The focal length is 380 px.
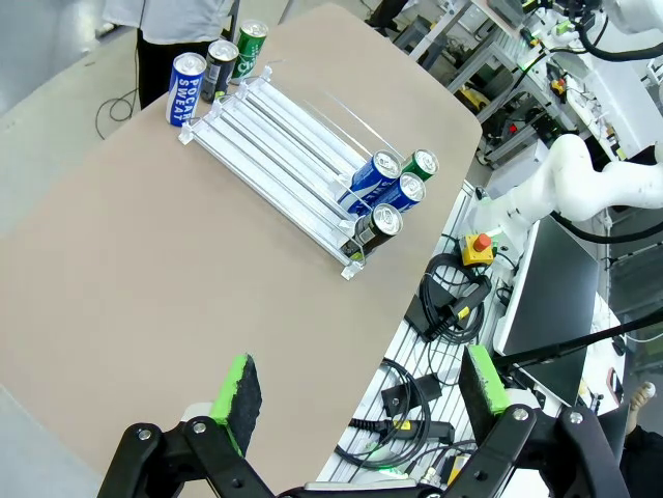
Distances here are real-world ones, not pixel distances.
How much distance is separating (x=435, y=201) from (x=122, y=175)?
623 mm

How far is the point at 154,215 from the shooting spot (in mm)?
525

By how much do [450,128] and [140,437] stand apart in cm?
99.7

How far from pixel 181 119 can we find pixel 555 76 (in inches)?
98.73

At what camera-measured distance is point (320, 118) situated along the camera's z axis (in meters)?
0.735

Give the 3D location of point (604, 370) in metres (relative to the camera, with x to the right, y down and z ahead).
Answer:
(0.953, 0.407, 1.018)

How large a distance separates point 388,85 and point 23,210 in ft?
4.736

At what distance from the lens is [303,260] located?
0.610 m

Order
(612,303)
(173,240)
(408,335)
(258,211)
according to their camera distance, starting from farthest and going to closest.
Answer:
(612,303)
(408,335)
(258,211)
(173,240)

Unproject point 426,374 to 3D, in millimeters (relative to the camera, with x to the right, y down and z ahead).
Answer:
(217, 274, 809)

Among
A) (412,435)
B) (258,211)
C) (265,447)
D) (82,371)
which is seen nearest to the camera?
(82,371)

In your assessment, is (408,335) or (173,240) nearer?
(173,240)

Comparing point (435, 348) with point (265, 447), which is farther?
point (435, 348)

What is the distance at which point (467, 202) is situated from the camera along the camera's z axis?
3.512ft

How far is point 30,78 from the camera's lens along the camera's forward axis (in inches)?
50.81

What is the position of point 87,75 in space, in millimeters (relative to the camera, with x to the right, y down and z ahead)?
(-1221, -894, 1447)

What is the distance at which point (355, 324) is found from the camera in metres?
0.613

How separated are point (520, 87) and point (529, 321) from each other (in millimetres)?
1814

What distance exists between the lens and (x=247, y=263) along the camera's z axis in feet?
1.859

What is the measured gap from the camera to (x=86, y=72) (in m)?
1.448

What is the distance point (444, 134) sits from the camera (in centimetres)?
90.8

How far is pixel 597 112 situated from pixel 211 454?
2.684 meters

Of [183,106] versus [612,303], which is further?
[612,303]
